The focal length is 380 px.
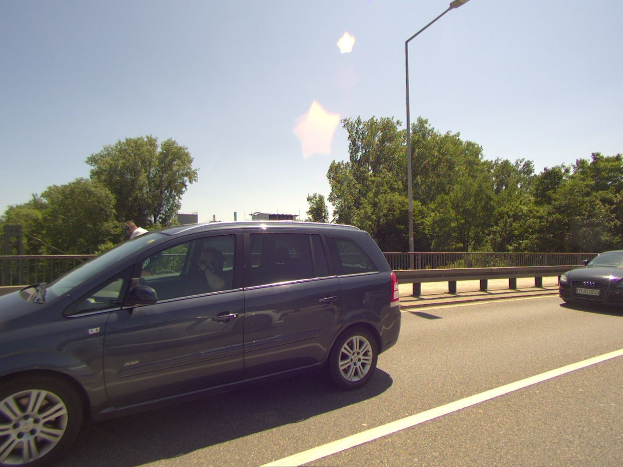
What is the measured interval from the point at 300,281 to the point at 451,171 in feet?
222

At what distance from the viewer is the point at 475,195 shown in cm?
4513

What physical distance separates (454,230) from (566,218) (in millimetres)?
17713

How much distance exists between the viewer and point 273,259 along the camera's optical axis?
3.46m

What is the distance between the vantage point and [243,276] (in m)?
3.65

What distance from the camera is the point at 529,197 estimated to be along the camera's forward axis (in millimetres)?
34569

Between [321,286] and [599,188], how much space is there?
3211 centimetres

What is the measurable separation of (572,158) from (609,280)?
1148 inches

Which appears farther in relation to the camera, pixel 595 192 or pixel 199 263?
pixel 595 192

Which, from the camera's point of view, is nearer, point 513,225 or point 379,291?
point 379,291

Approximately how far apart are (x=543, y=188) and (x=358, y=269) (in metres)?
35.1

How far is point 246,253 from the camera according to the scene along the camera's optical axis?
12.1 feet

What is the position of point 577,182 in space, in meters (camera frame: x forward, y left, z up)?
(28.77, -19.57, 3.62)

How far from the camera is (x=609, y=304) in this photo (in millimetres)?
9178

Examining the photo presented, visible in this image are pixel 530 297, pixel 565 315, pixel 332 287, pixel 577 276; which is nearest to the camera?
pixel 332 287

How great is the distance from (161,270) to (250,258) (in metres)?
0.99

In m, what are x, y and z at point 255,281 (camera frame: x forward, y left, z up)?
(3.43, 0.50, -0.42)

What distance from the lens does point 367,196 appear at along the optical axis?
149 ft

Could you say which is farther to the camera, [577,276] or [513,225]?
[513,225]

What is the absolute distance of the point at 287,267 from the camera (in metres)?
3.49

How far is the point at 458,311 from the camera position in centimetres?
805

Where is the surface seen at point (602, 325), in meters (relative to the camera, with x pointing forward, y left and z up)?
(6.94, -5.16, -1.56)

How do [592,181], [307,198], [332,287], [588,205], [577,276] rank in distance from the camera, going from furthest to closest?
[307,198] > [592,181] > [588,205] > [577,276] > [332,287]
